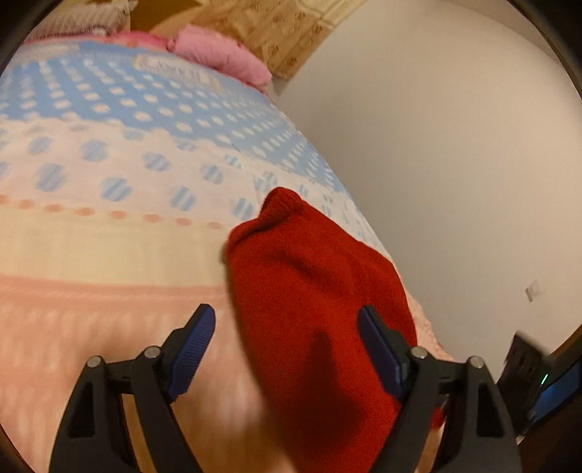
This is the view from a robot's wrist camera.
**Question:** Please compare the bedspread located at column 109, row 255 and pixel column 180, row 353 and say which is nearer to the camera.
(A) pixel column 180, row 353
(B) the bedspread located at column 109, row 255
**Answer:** (A) pixel column 180, row 353

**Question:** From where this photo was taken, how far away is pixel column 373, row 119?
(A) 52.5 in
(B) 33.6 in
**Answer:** (A) 52.5 in

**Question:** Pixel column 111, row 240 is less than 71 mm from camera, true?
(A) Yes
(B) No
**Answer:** (B) No

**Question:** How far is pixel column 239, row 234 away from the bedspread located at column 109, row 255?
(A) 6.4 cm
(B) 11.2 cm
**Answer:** (B) 11.2 cm

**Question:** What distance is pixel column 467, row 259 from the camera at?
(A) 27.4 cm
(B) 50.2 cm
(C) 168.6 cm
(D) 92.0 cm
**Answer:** (D) 92.0 cm

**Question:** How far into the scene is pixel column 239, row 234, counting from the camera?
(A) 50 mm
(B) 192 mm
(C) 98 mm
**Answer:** (B) 192 mm

